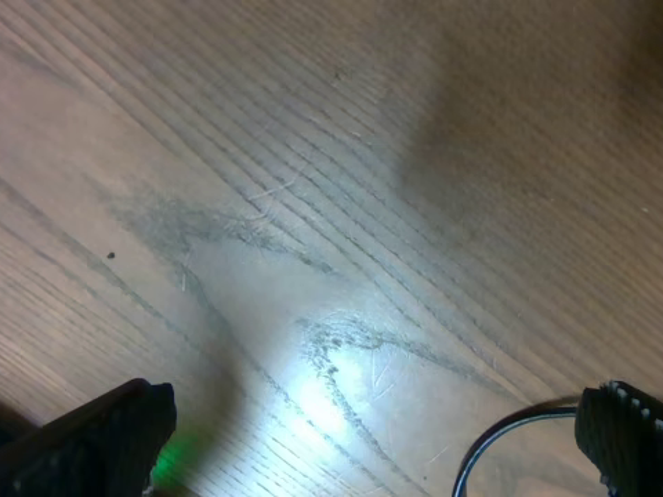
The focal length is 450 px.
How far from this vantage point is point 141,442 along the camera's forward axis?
97 mm

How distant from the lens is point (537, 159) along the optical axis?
17.1cm

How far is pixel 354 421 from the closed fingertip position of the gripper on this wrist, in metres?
0.14

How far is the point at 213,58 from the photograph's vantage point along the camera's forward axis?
0.19 m

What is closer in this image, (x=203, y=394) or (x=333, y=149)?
(x=333, y=149)

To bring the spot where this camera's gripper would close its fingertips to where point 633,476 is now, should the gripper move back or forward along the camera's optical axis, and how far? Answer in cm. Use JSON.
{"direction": "back", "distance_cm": 1.7}

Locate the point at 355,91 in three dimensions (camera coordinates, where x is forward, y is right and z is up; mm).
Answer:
(181, 10, 63)

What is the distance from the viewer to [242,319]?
22.4 centimetres

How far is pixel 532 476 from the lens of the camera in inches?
8.25

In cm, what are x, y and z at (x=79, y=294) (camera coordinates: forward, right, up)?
(24.2, -12.8, -2.4)

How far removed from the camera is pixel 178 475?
262mm

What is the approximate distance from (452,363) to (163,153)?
0.16 metres

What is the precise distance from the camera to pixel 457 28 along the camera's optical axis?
0.543ft

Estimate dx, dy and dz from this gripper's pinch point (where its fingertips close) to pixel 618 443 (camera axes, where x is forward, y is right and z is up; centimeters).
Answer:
(-1.2, 4.8, -0.5)

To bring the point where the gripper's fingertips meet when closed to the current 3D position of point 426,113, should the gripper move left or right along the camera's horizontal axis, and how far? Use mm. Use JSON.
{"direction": "right", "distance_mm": 29}

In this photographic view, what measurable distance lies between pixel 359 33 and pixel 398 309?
11.7 cm

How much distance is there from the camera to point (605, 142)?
0.535 ft

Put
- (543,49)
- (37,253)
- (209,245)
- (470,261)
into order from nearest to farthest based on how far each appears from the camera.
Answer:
(543,49), (470,261), (209,245), (37,253)

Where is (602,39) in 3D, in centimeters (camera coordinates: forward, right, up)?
(15.4, 10.0, 7.7)

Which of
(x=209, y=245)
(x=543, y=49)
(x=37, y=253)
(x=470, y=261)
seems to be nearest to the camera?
(x=543, y=49)

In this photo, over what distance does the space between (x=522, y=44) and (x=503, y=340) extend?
12.3 cm

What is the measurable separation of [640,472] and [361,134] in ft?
0.48

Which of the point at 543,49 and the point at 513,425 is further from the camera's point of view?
the point at 513,425

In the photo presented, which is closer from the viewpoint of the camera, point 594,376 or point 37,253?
point 594,376

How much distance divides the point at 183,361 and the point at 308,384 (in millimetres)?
67

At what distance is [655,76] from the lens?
153mm

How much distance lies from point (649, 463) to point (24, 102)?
26.5 centimetres
